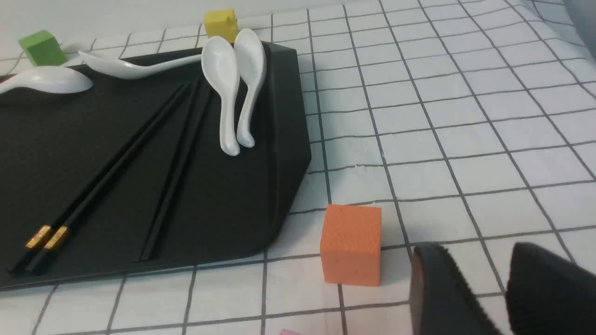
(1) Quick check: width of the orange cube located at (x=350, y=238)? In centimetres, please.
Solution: 3.2 centimetres
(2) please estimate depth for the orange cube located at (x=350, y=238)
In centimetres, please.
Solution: 22.7 centimetres
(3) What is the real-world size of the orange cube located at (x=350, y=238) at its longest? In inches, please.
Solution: 1.8 inches
